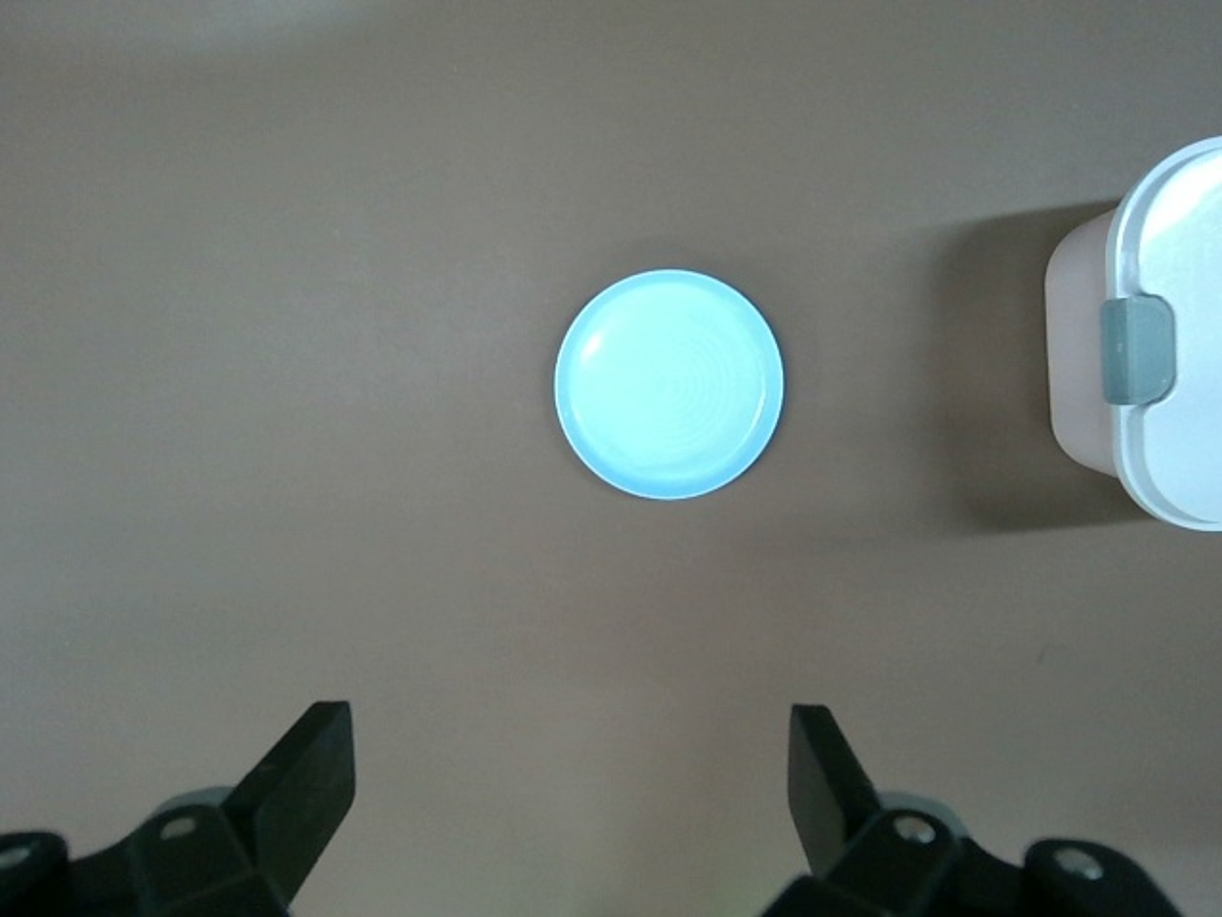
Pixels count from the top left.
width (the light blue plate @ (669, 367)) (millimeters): 185
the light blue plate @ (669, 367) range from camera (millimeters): 612
